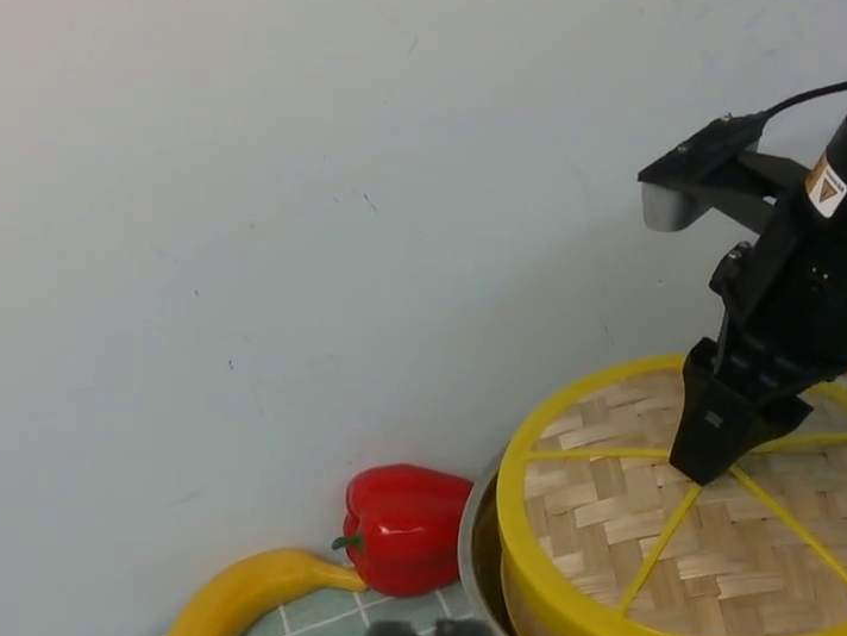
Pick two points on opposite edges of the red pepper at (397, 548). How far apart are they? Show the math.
Actual size: about 7.7 cm
Endpoints: (391, 594), (410, 464)
Size in the image = sqrt((410 - 391)^2 + (594 - 464)^2) = 131 px
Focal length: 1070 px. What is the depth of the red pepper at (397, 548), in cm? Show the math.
Distance from the camera = focal length * actual size / size in the image = 1070 * 7.7 / 131 = 62.9 cm
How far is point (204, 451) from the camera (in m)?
0.620
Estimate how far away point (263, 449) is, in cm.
63.4
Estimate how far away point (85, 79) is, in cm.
49.0
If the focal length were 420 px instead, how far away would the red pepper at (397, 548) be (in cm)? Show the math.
Distance from the camera = focal length * actual size / size in the image = 420 * 7.7 / 131 = 24.7 cm
